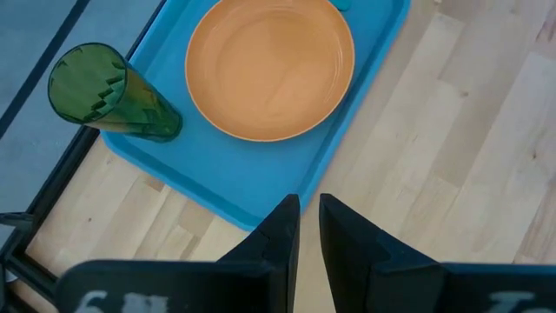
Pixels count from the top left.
If the green cup near [102, 98] were removed, would the number of items to the right of the gripper, from the camera's view, go down? Answer: No
In a selfie-style mirrored version of this photo, is the green cup near [102, 98] on the left side? Answer: No
